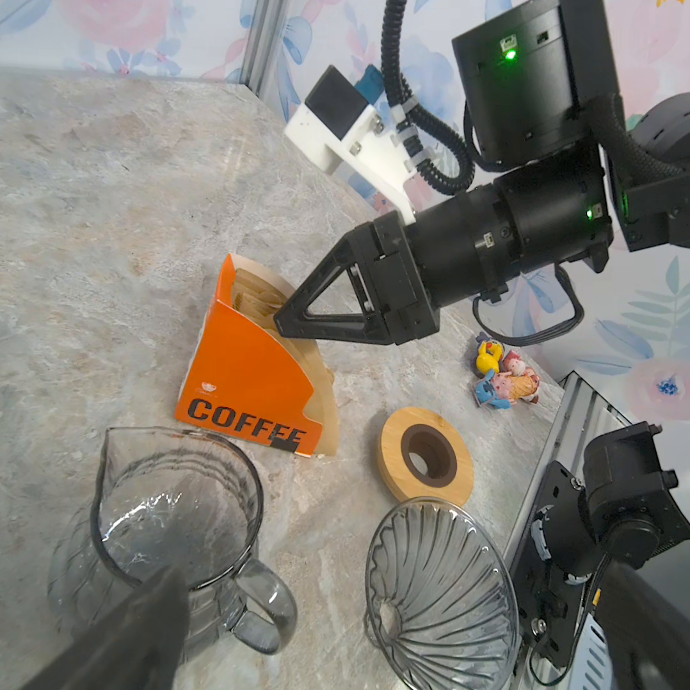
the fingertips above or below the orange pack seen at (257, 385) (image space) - Below
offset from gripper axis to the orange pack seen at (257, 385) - Left: 0.100 m; down: 0.081 m
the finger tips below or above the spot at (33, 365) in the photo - Below
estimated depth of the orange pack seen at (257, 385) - 0.314 m
